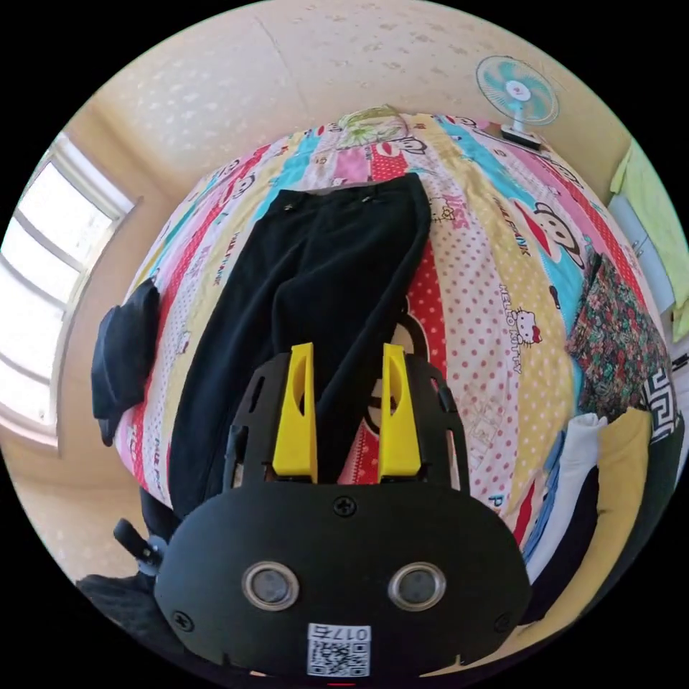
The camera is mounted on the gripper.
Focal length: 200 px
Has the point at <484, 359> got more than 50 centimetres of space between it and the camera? Nope
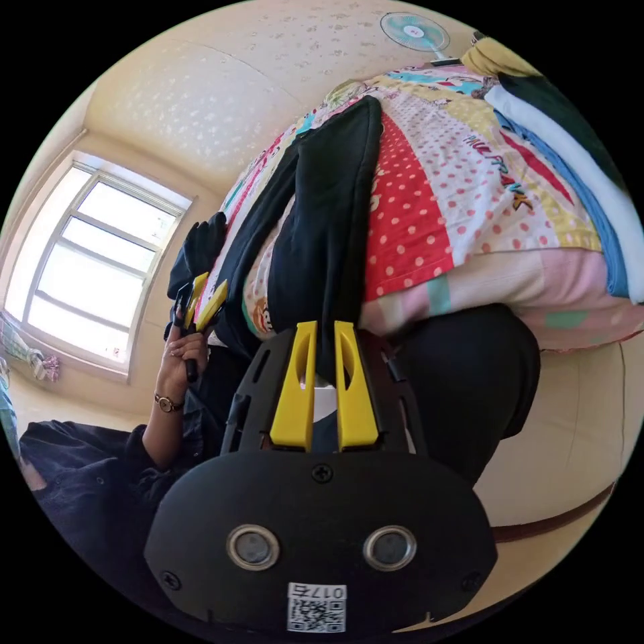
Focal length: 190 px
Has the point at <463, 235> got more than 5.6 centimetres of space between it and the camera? Yep
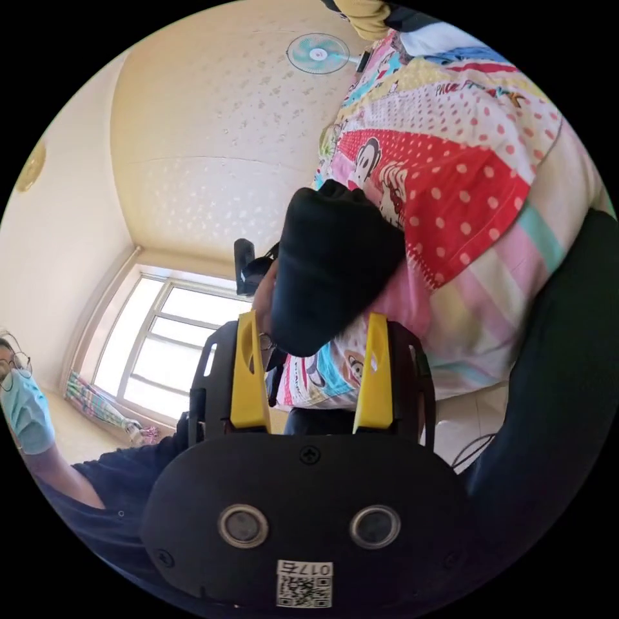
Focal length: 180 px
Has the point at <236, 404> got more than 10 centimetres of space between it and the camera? Nope
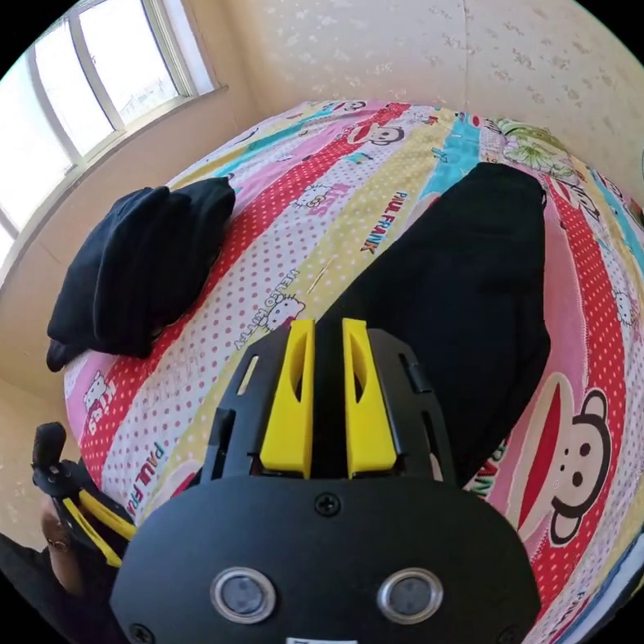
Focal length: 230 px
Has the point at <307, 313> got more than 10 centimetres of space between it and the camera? Yep
